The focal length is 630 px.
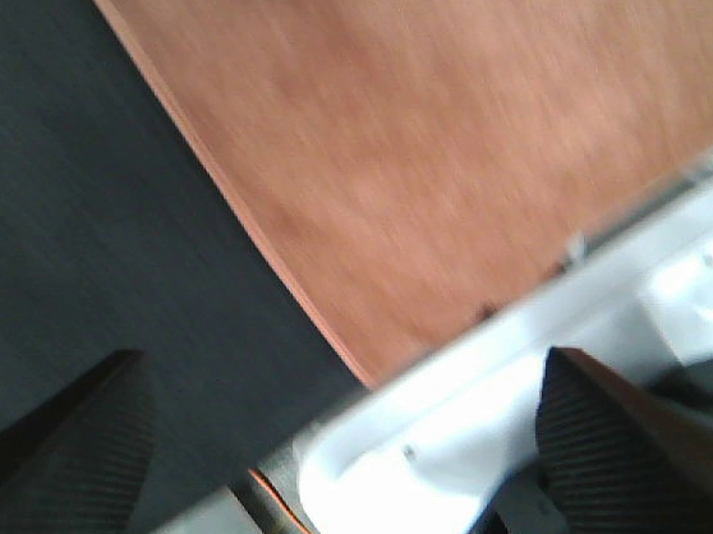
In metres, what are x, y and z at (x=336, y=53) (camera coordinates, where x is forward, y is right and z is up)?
(0.222, -0.007, 0.077)

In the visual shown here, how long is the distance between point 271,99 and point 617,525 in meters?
0.174

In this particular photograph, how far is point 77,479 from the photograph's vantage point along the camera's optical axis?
9.1 centimetres

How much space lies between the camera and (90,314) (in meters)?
0.238

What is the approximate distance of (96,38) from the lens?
20.9 centimetres

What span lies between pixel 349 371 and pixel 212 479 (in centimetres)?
7.2

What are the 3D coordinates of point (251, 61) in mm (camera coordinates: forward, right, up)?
(218, -37, 72)

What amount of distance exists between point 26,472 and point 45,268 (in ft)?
0.561

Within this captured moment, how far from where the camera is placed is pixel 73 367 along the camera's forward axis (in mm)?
243

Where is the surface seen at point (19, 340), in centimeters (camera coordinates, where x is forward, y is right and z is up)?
(23.7, -12.5, -2.7)

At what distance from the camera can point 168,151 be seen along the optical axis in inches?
8.83

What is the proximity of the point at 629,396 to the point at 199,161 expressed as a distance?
0.172 m

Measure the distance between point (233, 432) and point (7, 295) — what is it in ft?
0.332

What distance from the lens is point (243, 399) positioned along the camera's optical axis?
0.260 m

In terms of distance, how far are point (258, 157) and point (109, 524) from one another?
149mm

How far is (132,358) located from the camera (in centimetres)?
11.1

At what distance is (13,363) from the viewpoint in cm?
23.9

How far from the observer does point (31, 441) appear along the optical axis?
0.277 ft
